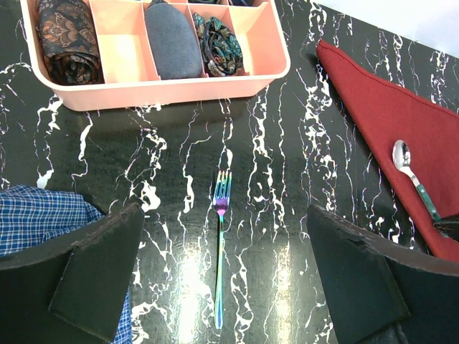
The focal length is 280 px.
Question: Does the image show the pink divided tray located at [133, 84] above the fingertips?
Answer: Yes.

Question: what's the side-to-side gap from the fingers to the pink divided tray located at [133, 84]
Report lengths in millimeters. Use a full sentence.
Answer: The TCP must translate sideways to align with the pink divided tray located at [133, 84], by 107 mm to the left.

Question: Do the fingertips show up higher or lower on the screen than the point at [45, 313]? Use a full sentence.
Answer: In the 2D image, the fingertips appear higher than the point at [45, 313].

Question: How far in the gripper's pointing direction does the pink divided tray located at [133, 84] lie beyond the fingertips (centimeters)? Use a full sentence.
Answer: Along where the gripper points, the separation between its tips and the pink divided tray located at [133, 84] is 19.3 cm.

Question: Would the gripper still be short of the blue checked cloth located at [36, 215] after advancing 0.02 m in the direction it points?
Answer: yes

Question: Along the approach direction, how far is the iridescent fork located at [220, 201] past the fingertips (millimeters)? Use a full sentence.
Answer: The along-axis distance from the fingertips to the iridescent fork located at [220, 201] works out to 150 mm.

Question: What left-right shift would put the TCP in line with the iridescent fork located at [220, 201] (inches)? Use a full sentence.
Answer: The side-to-side move that centers the gripper on the iridescent fork located at [220, 201] is 0.5 in to the left.

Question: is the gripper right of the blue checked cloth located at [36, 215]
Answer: yes

